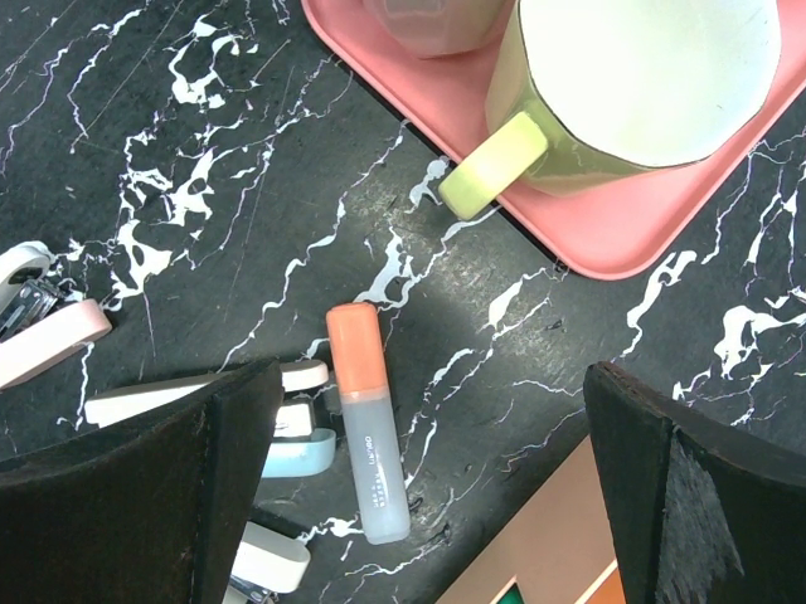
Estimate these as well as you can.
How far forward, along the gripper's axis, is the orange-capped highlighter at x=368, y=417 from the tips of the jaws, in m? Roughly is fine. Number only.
0.04
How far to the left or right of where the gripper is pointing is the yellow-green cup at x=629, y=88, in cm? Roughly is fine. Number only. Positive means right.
6
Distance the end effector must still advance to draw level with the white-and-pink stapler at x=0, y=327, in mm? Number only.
64
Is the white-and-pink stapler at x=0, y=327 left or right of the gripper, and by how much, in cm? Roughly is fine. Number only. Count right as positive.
-19
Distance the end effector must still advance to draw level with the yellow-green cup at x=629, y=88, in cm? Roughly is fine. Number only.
7
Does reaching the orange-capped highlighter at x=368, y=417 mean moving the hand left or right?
left
